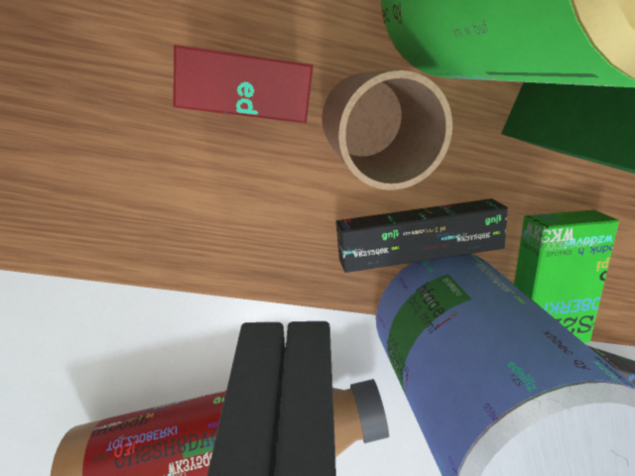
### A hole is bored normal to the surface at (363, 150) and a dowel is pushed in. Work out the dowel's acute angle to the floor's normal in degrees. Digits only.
2

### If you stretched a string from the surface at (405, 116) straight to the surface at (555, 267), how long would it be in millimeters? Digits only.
111

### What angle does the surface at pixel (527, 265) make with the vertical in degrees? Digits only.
0

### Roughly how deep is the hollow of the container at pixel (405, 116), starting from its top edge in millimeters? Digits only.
48

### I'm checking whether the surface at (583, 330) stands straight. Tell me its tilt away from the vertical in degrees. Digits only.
90

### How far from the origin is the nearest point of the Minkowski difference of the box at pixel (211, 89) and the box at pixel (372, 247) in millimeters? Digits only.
57

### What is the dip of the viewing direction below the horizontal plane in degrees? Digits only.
67

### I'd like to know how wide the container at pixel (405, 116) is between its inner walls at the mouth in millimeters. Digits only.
36

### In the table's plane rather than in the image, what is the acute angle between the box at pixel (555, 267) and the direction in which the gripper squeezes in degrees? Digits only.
89

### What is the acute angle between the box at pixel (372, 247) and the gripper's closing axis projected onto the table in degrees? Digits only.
4

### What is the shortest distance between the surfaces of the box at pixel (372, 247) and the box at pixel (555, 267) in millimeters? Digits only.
18

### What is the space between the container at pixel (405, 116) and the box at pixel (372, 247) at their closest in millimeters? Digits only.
28

